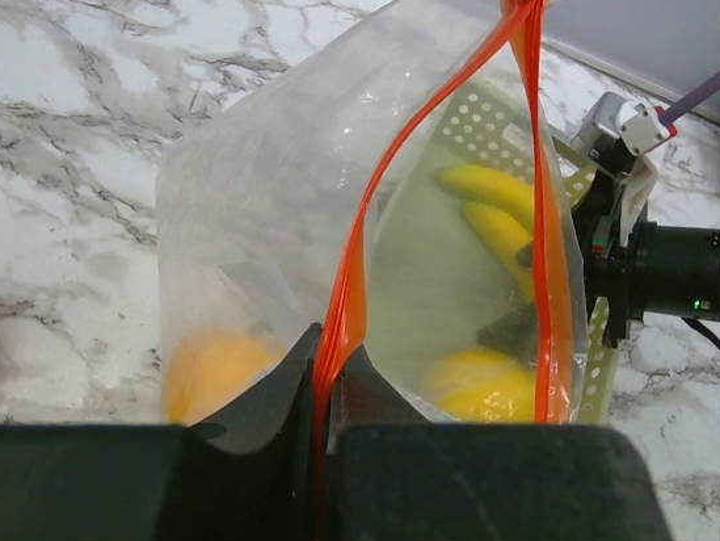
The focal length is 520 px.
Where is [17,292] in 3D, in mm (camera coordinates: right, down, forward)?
(-228, 14, 336)

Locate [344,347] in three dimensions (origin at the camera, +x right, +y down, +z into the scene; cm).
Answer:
(-0.3, 1.7, 11.2)

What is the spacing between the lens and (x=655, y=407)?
19.23 inches

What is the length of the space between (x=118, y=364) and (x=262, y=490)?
13.16 inches

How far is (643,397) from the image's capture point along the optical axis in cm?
48.8

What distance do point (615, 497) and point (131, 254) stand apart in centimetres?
38.8

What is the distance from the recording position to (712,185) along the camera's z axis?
2.175ft

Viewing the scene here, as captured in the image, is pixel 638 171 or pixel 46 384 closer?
pixel 638 171

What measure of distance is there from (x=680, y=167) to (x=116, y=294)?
0.667 m

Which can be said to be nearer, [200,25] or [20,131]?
[20,131]

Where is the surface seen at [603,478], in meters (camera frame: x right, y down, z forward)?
(0.015, 0.013, 0.031)

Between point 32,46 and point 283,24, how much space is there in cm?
22.4

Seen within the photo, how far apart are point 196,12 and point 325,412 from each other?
494 mm

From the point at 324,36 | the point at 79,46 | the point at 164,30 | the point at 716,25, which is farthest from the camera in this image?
the point at 716,25

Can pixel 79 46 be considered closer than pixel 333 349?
No

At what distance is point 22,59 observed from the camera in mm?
399

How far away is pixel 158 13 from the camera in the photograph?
0.462 m

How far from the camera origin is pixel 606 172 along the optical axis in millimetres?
296

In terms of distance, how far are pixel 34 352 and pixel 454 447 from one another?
367 millimetres

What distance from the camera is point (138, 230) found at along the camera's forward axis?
38.0cm

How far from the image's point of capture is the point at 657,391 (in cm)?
49.7

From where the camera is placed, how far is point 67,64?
411 mm

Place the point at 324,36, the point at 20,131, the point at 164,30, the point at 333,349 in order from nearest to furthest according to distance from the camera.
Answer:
the point at 333,349
the point at 20,131
the point at 164,30
the point at 324,36
